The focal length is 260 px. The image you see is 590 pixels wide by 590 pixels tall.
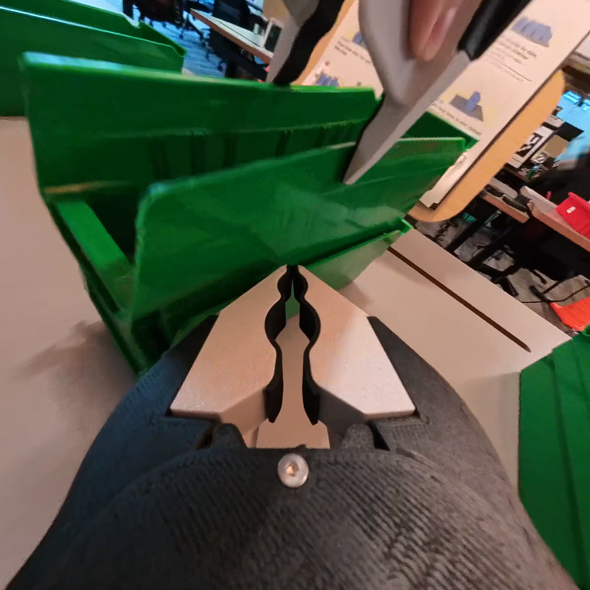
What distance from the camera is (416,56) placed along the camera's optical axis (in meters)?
0.097

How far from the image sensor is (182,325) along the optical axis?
0.132 metres

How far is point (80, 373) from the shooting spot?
172 mm

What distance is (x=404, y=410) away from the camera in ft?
0.214

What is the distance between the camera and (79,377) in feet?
0.561

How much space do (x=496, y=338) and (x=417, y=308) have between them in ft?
0.500

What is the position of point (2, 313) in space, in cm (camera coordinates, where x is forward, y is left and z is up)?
(17.6, 20.1, -1.2)

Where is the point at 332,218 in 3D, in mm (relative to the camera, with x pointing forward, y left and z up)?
(159, -23, 48)

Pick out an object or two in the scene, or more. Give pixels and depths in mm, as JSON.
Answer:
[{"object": "green bin wall", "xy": [267, 212], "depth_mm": 109}, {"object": "red bin", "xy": [580, 216], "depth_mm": 1301}]

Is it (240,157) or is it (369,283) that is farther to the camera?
(369,283)

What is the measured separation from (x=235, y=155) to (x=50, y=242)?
18.8 centimetres

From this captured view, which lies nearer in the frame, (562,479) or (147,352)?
(147,352)

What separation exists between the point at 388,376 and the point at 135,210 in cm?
15.2

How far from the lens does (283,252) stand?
0.146m

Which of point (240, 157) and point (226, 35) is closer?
point (240, 157)

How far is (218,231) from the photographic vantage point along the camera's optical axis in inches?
3.78

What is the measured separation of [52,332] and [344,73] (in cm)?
48.8

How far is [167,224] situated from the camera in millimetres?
78
